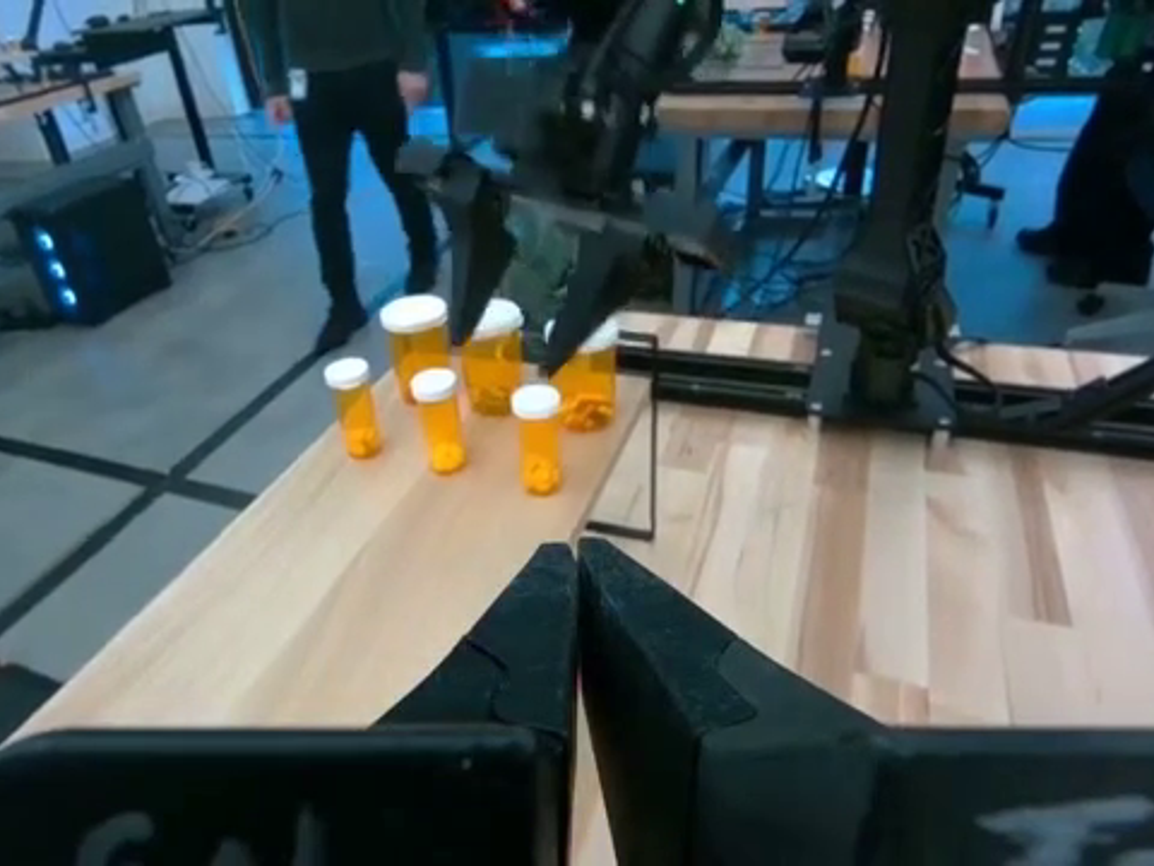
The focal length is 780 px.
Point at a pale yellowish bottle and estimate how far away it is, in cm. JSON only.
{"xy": [433, 383], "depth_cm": 45.3}
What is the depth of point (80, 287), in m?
3.157
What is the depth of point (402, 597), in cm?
39.7
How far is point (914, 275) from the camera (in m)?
0.629
